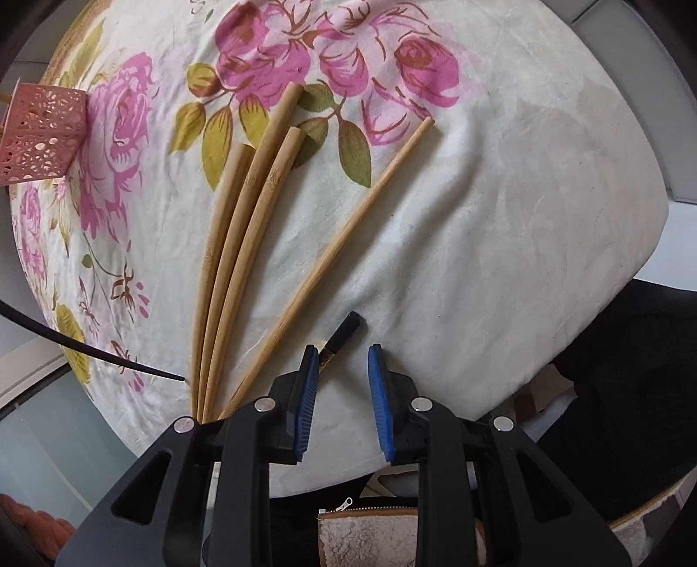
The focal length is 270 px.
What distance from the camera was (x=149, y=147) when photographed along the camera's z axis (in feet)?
0.390

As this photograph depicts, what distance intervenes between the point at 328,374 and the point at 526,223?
121mm

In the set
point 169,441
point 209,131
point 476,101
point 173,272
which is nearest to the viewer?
point 169,441

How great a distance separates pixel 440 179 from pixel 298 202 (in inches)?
2.46

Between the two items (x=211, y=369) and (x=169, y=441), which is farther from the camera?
(x=211, y=369)

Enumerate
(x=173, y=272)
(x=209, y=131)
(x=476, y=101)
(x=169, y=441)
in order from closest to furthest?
(x=169, y=441), (x=476, y=101), (x=209, y=131), (x=173, y=272)

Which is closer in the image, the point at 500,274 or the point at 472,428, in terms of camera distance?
the point at 472,428

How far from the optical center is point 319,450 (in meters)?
0.151

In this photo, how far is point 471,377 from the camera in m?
0.121

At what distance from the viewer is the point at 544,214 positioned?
0.094 m

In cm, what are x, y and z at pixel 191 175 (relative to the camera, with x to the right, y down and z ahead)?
(-8.2, -6.1, 11.9)

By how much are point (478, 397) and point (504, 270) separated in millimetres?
69

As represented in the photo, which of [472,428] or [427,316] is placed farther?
[427,316]

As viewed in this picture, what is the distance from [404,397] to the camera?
3.31 inches

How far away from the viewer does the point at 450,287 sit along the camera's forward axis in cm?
11.2

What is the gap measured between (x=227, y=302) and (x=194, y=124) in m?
0.101

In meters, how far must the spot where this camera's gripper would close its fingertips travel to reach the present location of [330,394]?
0.023

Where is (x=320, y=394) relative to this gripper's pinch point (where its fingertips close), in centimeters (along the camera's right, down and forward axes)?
(-1.3, 2.1, 0.9)

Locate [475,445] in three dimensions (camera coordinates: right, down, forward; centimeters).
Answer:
(3.8, 4.5, 6.1)

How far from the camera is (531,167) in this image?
0.295 feet

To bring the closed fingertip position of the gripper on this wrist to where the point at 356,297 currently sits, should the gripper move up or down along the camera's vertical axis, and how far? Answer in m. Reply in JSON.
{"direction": "up", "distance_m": 0.033}

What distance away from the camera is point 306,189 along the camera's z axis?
0.112 m

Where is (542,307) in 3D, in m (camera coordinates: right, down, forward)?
(0.097, 0.009, 0.105)

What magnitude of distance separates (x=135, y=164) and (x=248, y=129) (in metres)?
0.093

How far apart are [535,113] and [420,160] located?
0.067 metres

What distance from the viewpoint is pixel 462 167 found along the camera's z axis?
97 millimetres

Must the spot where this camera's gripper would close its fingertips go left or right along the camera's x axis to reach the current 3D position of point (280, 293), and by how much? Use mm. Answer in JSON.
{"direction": "left", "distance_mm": 31}
